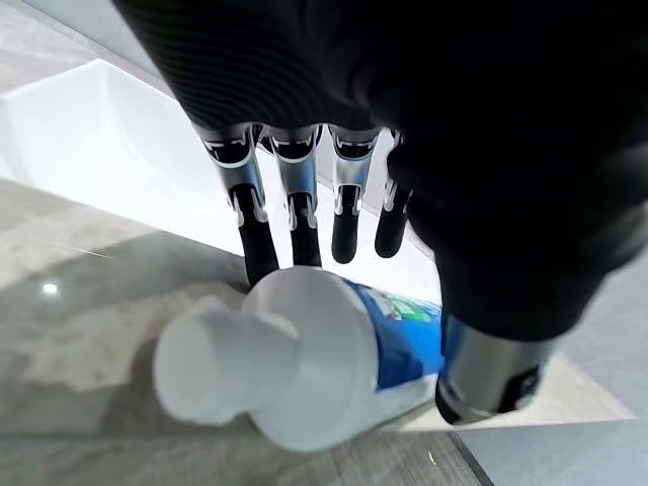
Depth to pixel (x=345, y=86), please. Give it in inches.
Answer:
about 2.6 in
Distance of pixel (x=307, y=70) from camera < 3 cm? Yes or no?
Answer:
no
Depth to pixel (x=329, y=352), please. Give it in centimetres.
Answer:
about 7.7 cm
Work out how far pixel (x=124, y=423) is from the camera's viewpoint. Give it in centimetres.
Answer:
about 8.6 cm
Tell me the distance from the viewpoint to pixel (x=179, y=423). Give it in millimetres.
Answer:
about 87 mm
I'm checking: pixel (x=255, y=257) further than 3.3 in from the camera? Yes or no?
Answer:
yes
